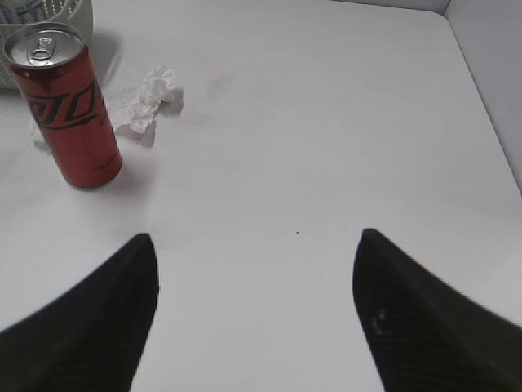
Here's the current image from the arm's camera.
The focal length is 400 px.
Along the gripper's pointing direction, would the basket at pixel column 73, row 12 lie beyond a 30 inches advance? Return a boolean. false
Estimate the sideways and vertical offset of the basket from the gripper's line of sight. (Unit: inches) left 7.4 / up 2.3
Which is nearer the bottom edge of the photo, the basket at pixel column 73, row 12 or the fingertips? the fingertips
